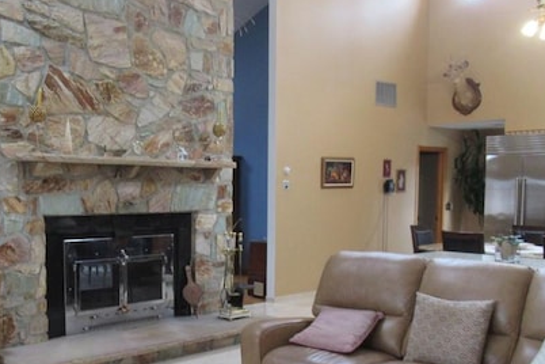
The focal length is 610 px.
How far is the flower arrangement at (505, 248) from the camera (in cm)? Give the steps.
Endpoints: (508, 234), (508, 262)
True size ~ 19.9 cm
Apparent size = 262 - 234 = 28 px
Distance = focal length * true size / apparent size = 610 * 19.9 / 28 = 433.5 cm
